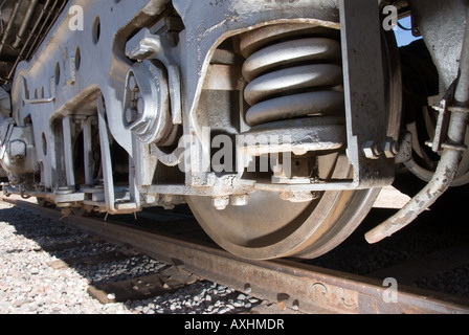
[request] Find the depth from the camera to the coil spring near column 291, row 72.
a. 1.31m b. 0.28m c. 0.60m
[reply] a
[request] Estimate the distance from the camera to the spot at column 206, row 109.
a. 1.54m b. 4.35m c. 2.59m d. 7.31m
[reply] a
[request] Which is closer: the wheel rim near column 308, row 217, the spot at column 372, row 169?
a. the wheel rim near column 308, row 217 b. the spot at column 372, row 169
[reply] b
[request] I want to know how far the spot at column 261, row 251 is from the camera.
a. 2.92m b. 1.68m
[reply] b
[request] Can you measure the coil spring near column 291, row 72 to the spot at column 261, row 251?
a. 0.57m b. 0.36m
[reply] a
